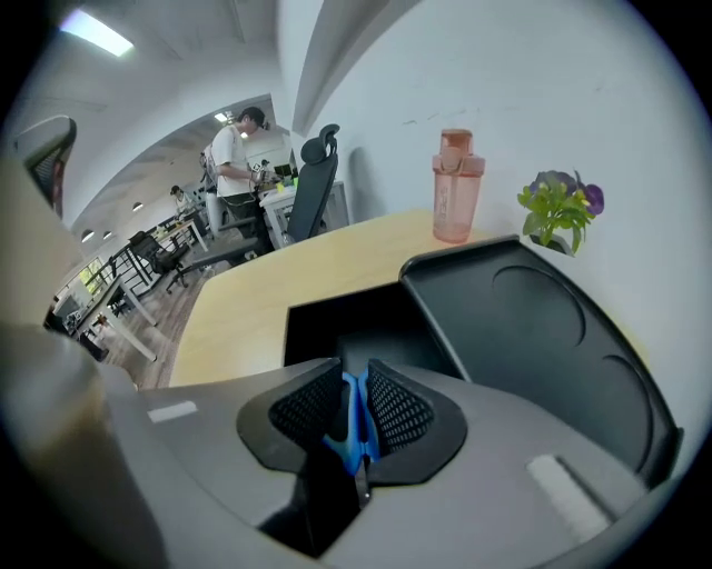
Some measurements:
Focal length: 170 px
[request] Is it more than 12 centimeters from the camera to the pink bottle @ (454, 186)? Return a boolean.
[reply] true
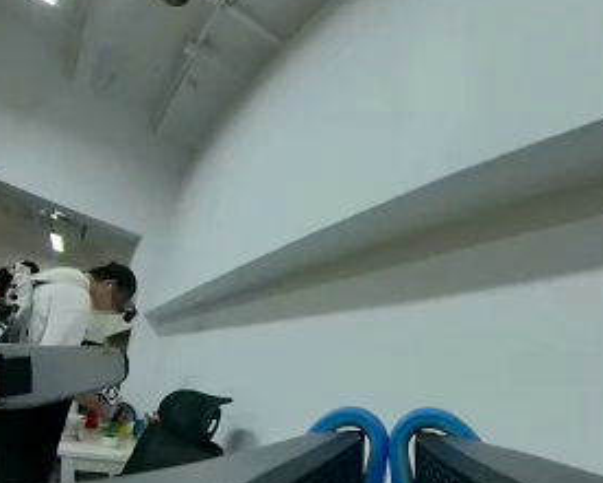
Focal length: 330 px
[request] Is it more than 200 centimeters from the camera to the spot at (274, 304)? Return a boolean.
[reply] false
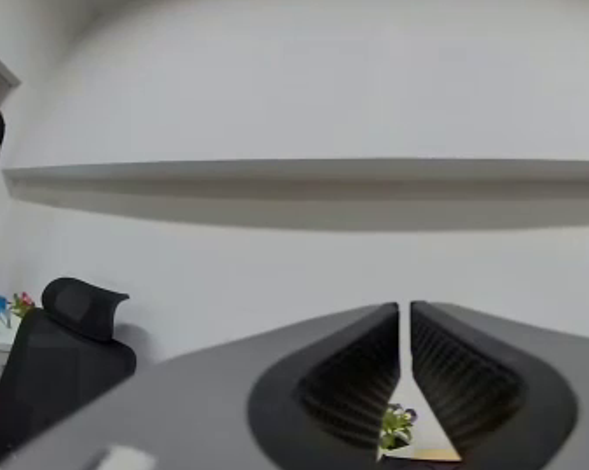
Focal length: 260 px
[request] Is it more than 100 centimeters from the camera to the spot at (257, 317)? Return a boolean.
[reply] false
